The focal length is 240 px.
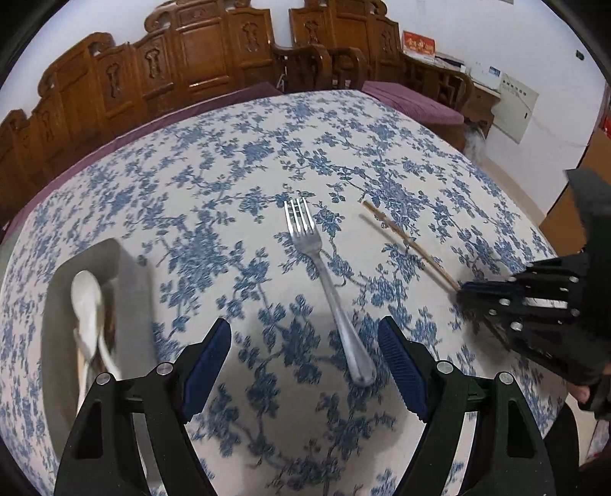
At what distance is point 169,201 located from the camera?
0.264 m

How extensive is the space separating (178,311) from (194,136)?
359 millimetres

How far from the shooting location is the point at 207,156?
32.2 centimetres

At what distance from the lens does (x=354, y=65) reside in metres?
0.555

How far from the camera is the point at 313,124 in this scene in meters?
0.377

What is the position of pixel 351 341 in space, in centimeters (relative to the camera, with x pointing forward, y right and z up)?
(16.8, 3.5, -6.2)

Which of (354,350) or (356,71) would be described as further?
(356,71)

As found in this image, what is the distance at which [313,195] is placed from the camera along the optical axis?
0.856ft

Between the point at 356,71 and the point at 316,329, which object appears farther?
the point at 356,71

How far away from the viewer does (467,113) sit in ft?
2.708

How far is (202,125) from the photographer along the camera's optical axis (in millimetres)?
402

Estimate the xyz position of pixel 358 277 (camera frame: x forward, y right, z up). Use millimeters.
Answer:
(201, 47, -16)

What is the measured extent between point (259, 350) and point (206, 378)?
0.289 ft

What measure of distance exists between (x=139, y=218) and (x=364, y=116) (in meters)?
0.450

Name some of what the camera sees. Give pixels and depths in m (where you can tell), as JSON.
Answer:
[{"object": "white spoon", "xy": [86, 301]}, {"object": "chopstick", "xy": [406, 239], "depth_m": 0.220}, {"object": "grey metal utensil tray", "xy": [130, 290], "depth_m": 0.151}, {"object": "metal fork", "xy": [328, 286], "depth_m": 0.196}]

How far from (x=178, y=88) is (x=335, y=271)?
3.858 feet

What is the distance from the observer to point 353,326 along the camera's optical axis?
6.91 inches

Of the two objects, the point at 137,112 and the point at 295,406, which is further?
the point at 137,112
